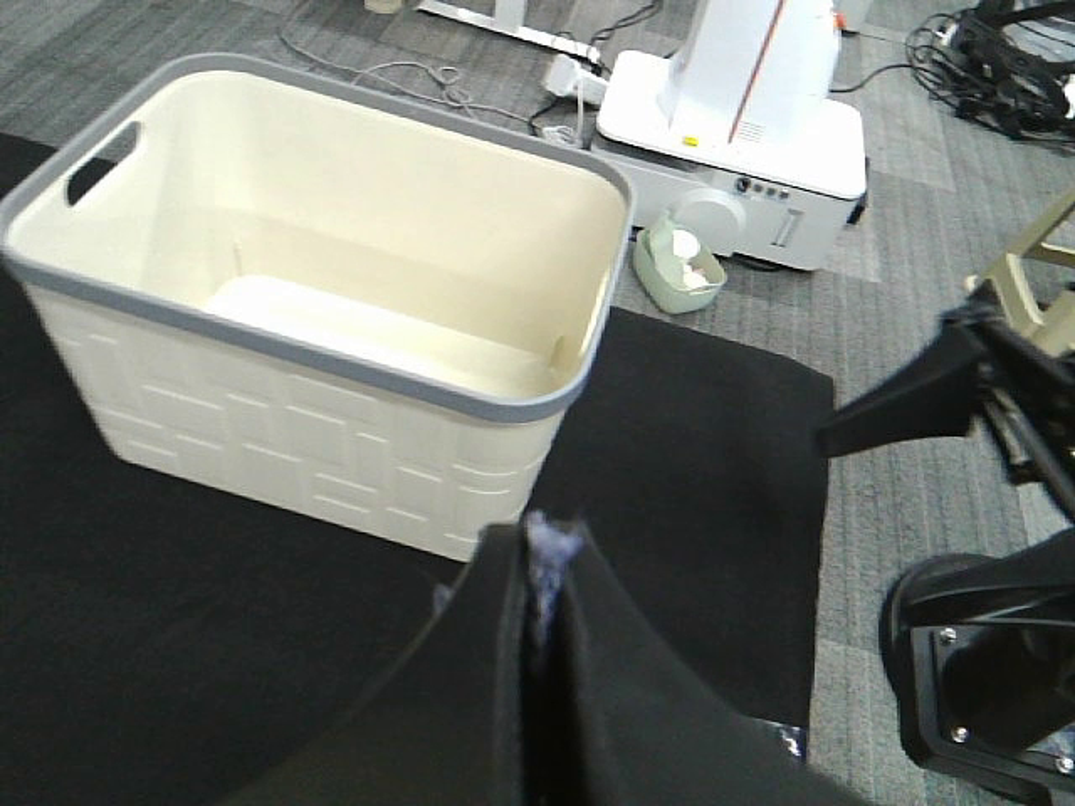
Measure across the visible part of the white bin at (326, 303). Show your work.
Actual size ~ 30.9 cm
Edge pixels: (235, 492), (354, 87)
Size in pixels = sqrt((354 - 235)**2 + (492 - 87)**2) = 422 px
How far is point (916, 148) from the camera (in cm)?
254.5
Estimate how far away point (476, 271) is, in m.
0.703
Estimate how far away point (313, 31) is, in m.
2.431
